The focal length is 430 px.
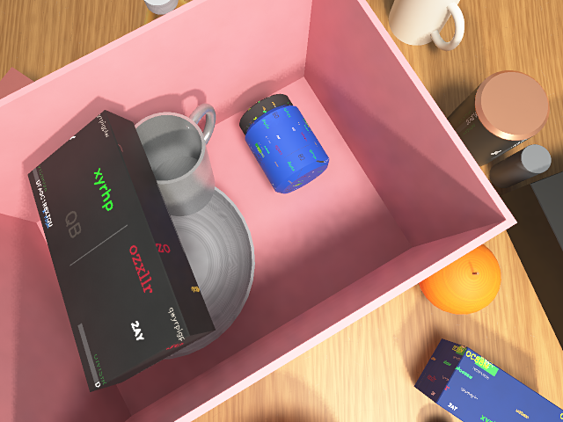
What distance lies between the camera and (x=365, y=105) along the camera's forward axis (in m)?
0.417

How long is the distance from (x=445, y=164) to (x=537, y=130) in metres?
0.159

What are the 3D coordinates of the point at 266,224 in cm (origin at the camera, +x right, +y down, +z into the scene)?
(-1.8, 1.6, 51.6)

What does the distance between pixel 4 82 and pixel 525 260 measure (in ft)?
2.034

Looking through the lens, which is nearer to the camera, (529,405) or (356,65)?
(356,65)

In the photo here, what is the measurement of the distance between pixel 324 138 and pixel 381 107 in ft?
0.498

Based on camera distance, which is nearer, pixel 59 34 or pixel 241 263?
pixel 241 263

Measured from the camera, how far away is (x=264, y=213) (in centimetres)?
51.8

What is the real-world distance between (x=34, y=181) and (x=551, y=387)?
1.872 ft

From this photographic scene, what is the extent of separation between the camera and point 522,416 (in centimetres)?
41.5

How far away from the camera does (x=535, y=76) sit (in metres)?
0.551

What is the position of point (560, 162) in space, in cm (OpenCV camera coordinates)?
(34.2, -6.0, 53.2)

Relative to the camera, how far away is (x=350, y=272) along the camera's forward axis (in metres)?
0.506

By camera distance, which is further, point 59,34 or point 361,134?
point 59,34

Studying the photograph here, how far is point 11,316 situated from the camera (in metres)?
0.374

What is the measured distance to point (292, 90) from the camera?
54.4 centimetres

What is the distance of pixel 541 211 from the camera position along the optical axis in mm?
441
